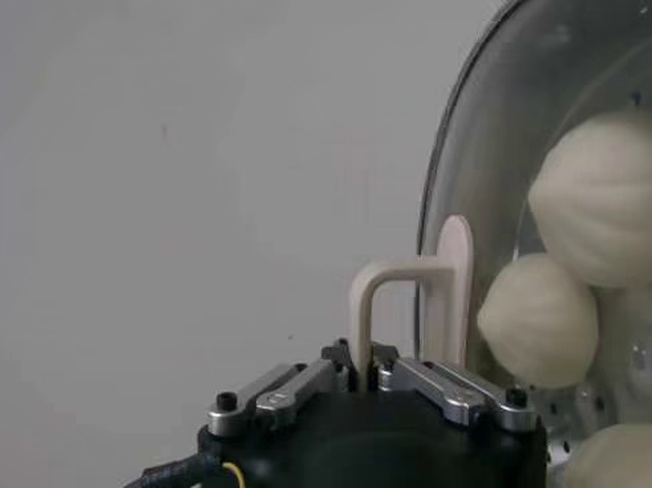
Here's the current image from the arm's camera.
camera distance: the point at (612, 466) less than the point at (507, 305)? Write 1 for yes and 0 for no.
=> 1
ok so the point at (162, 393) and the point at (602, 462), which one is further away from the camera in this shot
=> the point at (162, 393)
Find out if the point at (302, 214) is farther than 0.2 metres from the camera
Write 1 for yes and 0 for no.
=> 1
